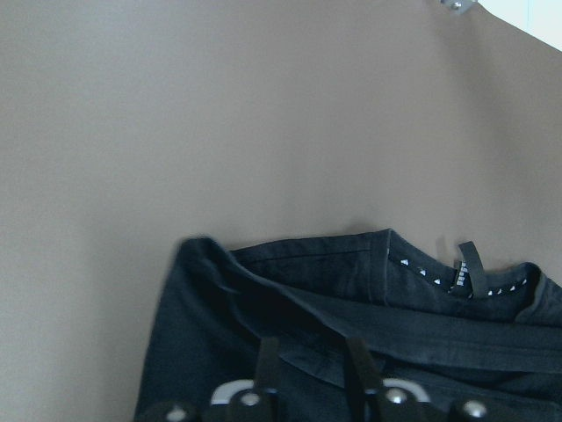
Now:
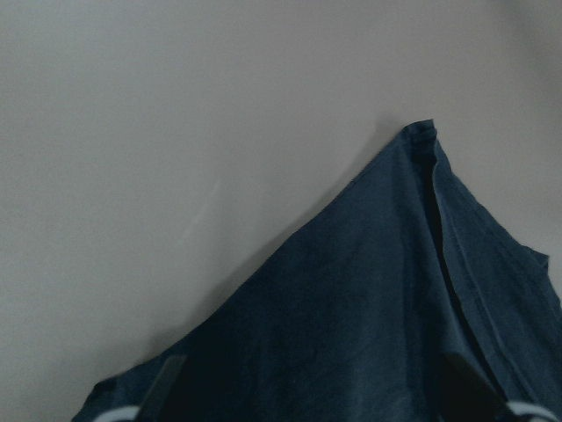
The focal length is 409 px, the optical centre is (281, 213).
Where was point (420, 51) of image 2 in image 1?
[411, 142]
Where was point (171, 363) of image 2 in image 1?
on the gripper
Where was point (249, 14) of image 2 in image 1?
[205, 123]
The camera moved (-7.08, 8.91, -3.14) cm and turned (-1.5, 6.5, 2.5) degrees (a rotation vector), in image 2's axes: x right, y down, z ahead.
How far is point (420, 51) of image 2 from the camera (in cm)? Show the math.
Match in image 1: (411, 142)
Lens distortion: small
With the camera's turn undone = (411, 142) rotated by (1.5, -6.5, -2.5) degrees = (359, 129)
Shift in y = 129 - 51 = 78 px
Pixels from centre = 129 - 213 = -84 px
Depth = (focal length · move down - pixels from centre · move ahead) / shift = (409 · 8.91 - (-84) · (-3.14)) / 78 = (3644.19 - 263.76) / 78 = 3380.43 / 78 = 43.3 cm
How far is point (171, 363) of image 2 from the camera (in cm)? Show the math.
Match in image 1: it moves with the camera, so can't triangulate
Depth ≈ 12.9 cm
